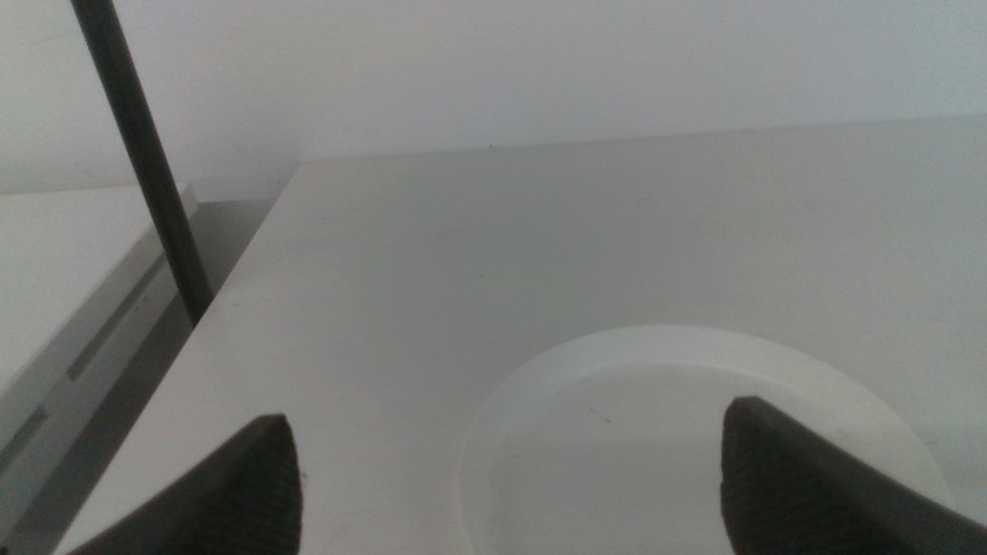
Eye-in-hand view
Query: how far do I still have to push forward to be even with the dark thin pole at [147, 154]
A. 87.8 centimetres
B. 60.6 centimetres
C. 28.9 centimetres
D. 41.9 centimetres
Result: C
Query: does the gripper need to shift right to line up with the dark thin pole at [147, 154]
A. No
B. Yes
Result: A
